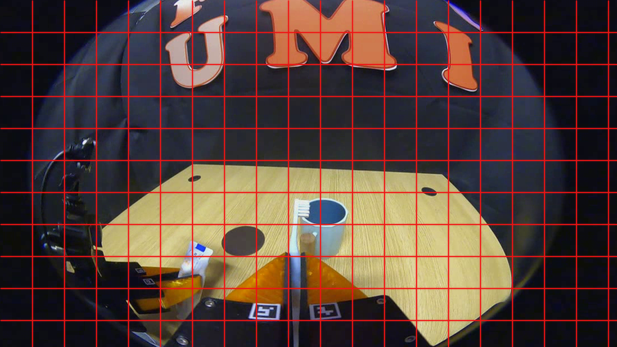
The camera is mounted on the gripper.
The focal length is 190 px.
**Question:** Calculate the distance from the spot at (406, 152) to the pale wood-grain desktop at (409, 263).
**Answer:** 40.2 cm.

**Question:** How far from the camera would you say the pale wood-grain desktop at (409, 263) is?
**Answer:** 26.4 cm.

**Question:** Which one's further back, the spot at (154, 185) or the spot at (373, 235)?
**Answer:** The spot at (154, 185).

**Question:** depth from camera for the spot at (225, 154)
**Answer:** 63.9 cm.

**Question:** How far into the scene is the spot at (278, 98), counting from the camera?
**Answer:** 47.5 cm.

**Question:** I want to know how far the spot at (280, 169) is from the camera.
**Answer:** 64.2 cm.

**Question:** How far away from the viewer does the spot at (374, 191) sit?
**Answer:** 50.2 cm.

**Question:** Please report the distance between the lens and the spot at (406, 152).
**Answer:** 53.2 cm.

